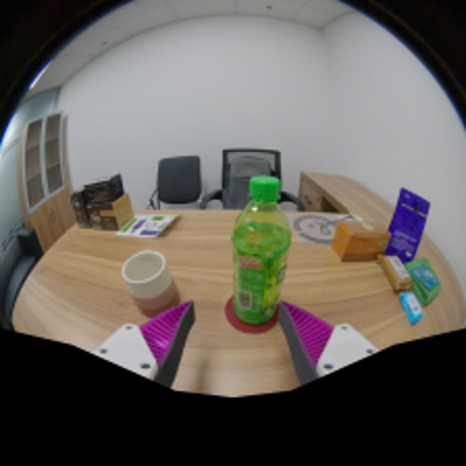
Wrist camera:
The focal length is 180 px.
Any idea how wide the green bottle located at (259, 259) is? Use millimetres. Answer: 54 millimetres, roughly.
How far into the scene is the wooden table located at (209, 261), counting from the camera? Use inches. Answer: About 14.9 inches from the camera.
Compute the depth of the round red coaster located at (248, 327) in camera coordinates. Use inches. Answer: Looks like 9.4 inches.
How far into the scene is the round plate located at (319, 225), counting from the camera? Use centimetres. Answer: Looks like 50.9 centimetres.
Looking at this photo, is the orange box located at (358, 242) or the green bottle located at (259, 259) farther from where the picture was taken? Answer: That's the orange box.
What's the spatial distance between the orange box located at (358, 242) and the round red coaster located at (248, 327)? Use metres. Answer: They're about 0.298 metres apart.
